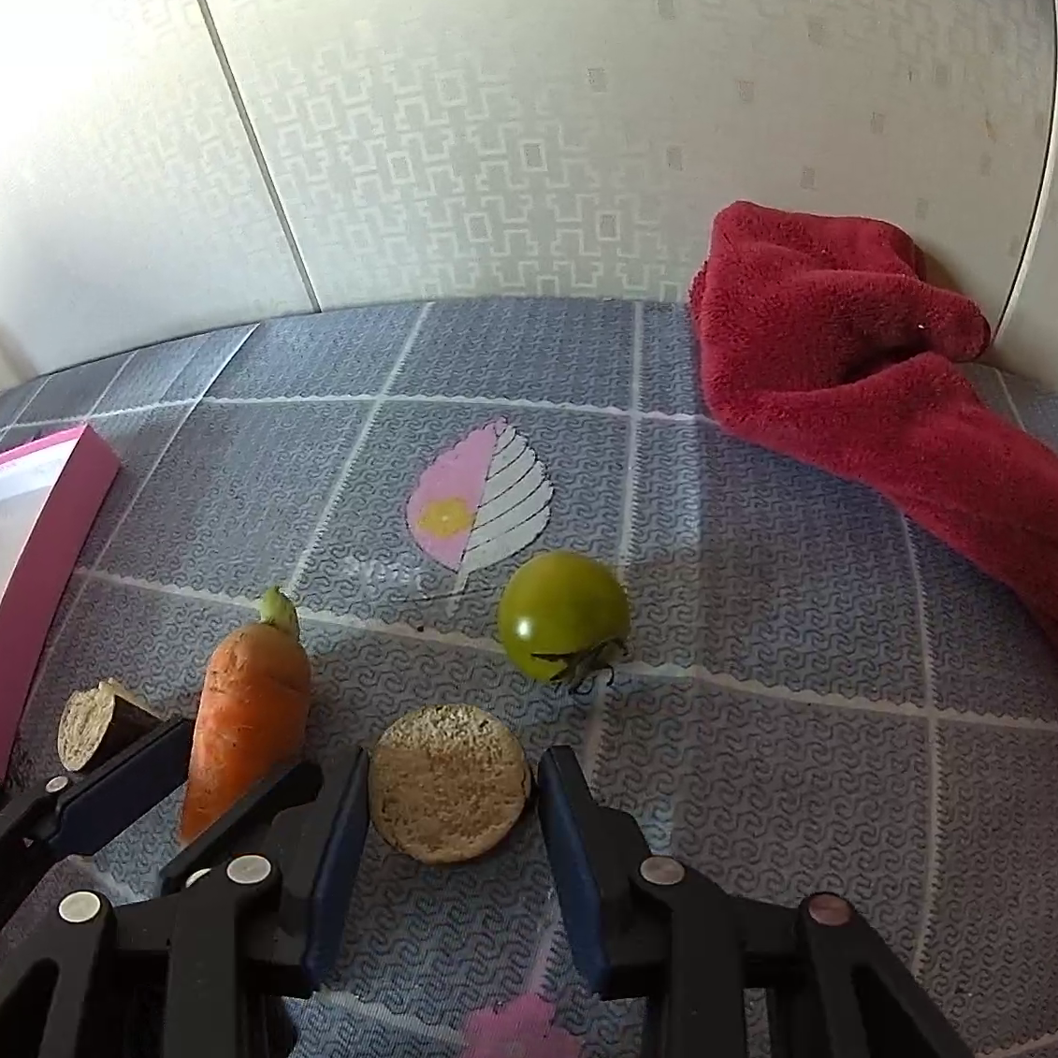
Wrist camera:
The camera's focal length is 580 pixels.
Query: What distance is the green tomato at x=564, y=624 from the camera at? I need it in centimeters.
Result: 13.1 cm
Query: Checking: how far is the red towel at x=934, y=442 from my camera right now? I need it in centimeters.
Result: 12.6 cm
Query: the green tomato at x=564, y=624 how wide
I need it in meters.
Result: 0.032 m
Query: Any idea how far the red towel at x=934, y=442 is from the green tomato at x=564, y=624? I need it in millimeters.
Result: 134 mm
